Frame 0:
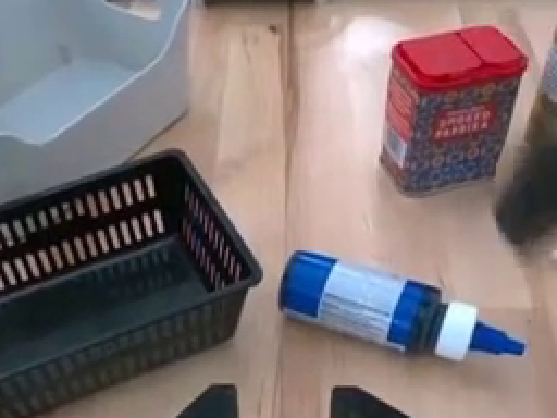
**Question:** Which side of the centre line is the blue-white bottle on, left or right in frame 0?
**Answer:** Right.

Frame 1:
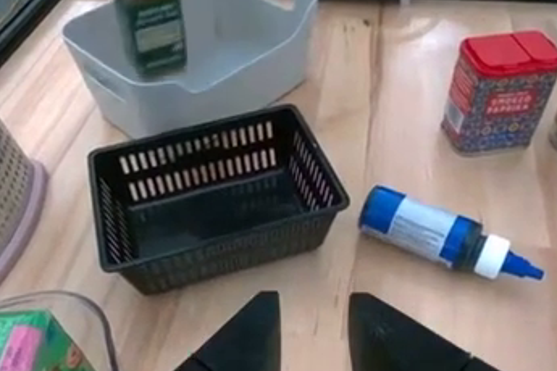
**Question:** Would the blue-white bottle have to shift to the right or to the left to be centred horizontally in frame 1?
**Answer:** Left.

